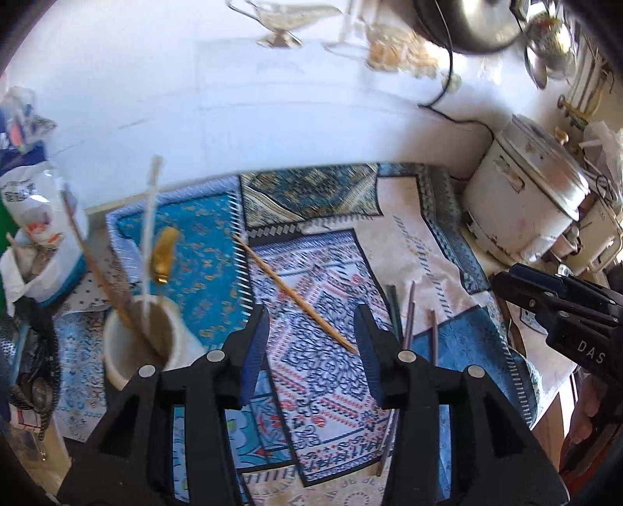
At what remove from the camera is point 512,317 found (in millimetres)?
306

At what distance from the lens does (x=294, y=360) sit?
0.842 ft

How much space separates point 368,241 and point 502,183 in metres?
0.286

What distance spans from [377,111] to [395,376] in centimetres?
36.2

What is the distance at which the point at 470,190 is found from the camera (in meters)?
0.427

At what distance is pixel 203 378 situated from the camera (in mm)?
65

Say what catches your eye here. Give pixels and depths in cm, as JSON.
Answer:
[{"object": "wooden chopstick", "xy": [295, 297], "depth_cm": 29.8}, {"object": "gold spoon", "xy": [163, 251], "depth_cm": 16.2}]

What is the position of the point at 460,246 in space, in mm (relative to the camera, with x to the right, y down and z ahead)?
(295, -9, 412)

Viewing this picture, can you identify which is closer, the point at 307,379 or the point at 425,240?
the point at 307,379

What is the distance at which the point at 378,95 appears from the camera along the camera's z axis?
11.45 inches

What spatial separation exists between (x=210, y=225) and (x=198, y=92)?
0.201 meters

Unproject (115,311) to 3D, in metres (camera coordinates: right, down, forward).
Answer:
(-0.181, 0.056, 0.160)

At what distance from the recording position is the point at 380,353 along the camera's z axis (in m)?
0.081

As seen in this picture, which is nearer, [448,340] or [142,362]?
[142,362]

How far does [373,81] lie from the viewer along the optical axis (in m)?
0.269

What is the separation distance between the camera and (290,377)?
24.4 cm

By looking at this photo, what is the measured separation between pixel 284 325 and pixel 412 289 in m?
0.194

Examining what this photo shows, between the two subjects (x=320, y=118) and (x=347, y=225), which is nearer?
(x=320, y=118)
